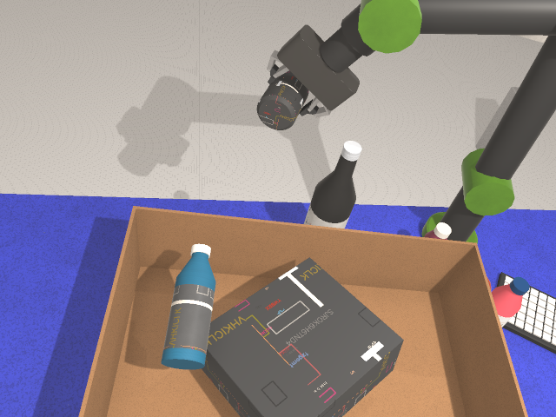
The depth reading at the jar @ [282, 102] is 34.0 in.
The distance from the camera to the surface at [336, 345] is 30.2 in.
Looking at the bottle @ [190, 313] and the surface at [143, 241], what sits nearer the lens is the bottle @ [190, 313].
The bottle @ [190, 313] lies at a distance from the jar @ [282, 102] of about 14.8 in.
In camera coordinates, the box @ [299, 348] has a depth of 30.0 in.
